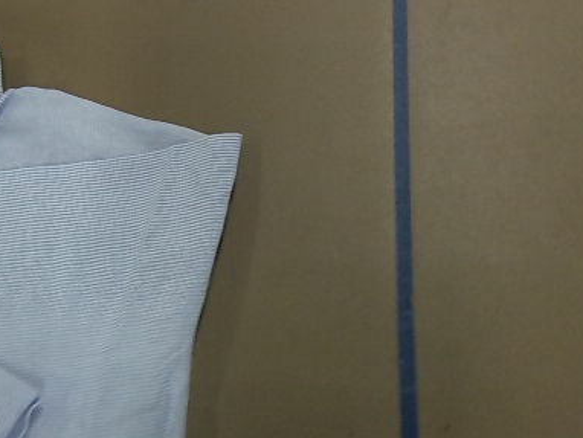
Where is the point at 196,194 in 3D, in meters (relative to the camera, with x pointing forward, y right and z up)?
(0.472, -0.064, 0.016)

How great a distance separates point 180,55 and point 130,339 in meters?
0.21

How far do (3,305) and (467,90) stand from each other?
0.34 meters

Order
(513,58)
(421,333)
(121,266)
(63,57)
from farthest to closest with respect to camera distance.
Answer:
(63,57), (513,58), (121,266), (421,333)

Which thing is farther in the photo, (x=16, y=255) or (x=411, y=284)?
(x=16, y=255)

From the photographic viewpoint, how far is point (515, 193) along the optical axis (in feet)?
1.50

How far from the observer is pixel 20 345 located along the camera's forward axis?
1.464ft

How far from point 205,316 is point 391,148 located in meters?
0.17

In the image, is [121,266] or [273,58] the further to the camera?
[273,58]

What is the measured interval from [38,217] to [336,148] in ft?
0.69

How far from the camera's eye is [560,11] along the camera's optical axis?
0.50 m

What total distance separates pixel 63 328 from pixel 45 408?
0.05m

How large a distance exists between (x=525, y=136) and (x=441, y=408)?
18.4 cm

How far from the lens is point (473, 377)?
41.8 cm

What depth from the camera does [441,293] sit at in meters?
0.44

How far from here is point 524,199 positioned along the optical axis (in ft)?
1.49

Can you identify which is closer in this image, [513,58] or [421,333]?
[421,333]

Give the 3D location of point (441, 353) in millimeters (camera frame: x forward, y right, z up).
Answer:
(425, 89, -80)

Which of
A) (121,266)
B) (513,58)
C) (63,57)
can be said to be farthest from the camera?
(63,57)

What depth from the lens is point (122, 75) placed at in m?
0.51

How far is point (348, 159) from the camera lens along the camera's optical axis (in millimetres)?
475

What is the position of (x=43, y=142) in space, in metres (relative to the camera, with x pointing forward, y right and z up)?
(0.498, -0.179, 0.055)

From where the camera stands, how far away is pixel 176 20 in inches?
20.74
